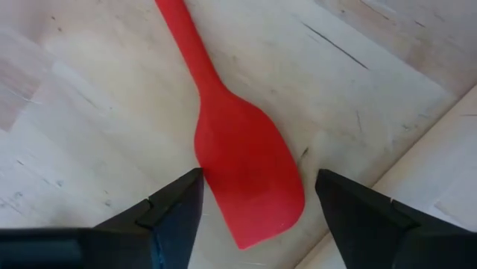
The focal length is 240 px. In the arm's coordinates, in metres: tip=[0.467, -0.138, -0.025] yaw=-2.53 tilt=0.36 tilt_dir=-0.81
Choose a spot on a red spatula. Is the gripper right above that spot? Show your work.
Red spatula: pixel (244, 156)
Going straight down, the gripper lands at: (262, 178)
Error right in the image ≈ -0.008 m
Error up in the image ≈ 0.011 m
Image right, in the arm's axes = (cos(yaw), sin(yaw)) = (cos(-2.53), sin(-2.53)) = (-0.819, -0.574)
Image up, in the arm's axes = (-sin(yaw), cos(yaw)) = (0.574, -0.819)
Move = error right * image right + error up * image up = -0.008 * (-0.819, -0.574) + 0.011 * (0.574, -0.819) = (0.013, -0.004) m
Target = tip + move = (0.467, -0.138) + (0.013, -0.004) = (0.480, -0.142) m
Distance to move = sqrt(0.013^2 + (-0.004)^2) = 0.014 m
Lined up (within 0.02 m)? 0.014 < 0.02, so yes
